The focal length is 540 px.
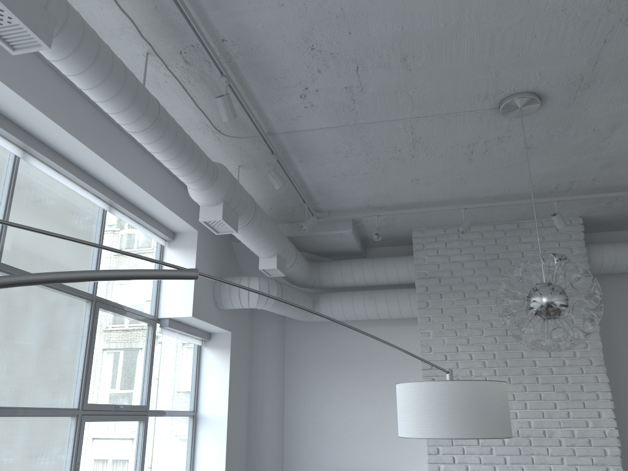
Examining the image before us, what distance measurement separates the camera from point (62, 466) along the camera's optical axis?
1979cm

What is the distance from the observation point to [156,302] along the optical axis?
474 cm

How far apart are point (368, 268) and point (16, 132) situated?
3.67 m

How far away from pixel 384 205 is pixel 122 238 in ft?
111

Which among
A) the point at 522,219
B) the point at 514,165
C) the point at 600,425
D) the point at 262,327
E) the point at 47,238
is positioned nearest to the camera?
the point at 514,165

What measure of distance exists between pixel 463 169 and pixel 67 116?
9.54 feet

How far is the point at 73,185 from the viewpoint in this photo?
3.68m

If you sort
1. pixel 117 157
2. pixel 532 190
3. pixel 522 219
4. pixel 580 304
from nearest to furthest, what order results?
pixel 580 304 < pixel 532 190 < pixel 117 157 < pixel 522 219

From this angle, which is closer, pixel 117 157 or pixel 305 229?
pixel 117 157

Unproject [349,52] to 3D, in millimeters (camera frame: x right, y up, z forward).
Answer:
(192, 997, 2962)

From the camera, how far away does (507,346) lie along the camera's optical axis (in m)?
5.18

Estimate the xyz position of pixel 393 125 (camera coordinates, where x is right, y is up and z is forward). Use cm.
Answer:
(54, 75, 370)

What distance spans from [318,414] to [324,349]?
0.70 metres

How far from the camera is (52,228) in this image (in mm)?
20979

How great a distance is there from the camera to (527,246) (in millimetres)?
5414

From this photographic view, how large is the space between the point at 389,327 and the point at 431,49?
12.2 ft

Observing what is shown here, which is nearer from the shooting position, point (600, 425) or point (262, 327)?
point (600, 425)

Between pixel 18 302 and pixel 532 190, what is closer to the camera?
pixel 532 190

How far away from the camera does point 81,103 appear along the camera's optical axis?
3.34 metres

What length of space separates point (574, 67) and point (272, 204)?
2801mm

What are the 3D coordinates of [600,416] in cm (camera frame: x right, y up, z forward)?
(254, -161, 483)

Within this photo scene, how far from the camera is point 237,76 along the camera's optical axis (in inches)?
125

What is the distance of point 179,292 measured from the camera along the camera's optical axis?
473 cm
